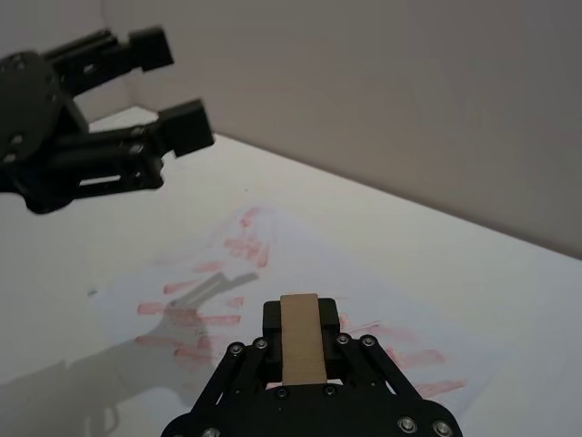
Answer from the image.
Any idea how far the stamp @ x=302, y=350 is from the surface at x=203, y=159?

approximately 42.7 cm

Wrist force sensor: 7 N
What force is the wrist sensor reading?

The wrist force sensor reads 7 N.

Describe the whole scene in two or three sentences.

A black gripper at the bottom of the view holds a tan block above a white surface. Beneath it lies a sheet of white paper with patches of faded red marks, and a shadow falls across it. Another black gripper is visible at the upper left, with a plain pale wall behind.

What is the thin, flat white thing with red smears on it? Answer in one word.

Paper

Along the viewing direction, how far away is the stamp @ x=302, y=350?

approximately 14.3 cm

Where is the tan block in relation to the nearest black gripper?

Between its jaws

